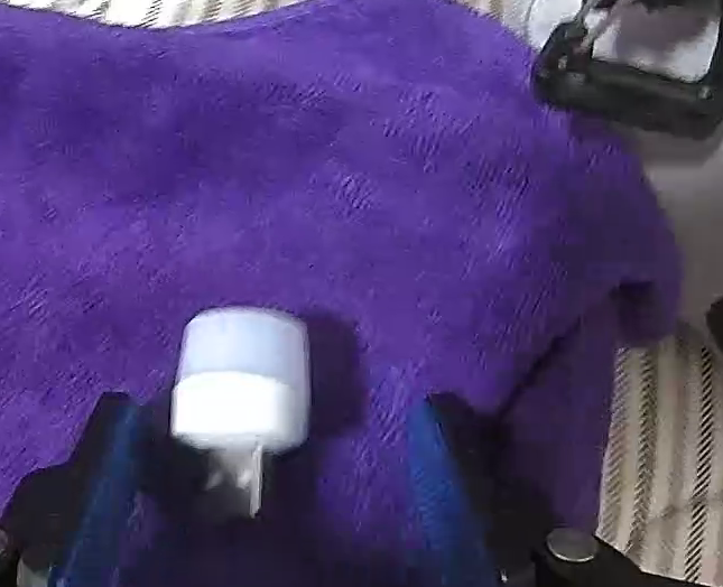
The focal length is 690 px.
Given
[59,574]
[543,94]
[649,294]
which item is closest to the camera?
[59,574]

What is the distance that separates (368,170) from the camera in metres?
0.129

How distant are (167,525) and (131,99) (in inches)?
3.29

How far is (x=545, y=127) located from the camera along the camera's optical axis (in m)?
0.118

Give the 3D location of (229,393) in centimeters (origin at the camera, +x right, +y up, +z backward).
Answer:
(-2.1, -1.7, -11.1)

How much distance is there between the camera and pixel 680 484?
14.3 centimetres

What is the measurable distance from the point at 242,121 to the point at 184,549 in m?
0.082

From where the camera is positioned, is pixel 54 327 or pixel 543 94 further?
pixel 54 327

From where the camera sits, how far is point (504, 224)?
12.2 centimetres

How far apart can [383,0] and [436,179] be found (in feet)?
0.142

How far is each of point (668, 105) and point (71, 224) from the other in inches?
4.69

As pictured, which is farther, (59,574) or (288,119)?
(288,119)

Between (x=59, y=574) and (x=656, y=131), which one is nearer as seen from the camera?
(x=59, y=574)

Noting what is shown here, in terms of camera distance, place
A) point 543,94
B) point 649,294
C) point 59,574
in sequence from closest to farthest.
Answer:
point 59,574 < point 543,94 < point 649,294

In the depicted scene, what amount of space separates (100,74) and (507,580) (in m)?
0.116

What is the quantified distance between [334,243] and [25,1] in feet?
0.419

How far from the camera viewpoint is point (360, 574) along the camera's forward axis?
0.122 meters

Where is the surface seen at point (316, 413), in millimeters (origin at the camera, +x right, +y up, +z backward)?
(-8, -23, -131)

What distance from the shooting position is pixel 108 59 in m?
0.125

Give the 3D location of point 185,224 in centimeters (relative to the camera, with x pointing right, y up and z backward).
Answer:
(-3.6, 1.4, -13.9)

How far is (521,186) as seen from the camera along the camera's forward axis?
0.393 ft

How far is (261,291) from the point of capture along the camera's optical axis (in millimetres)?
136

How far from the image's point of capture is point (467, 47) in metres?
0.126
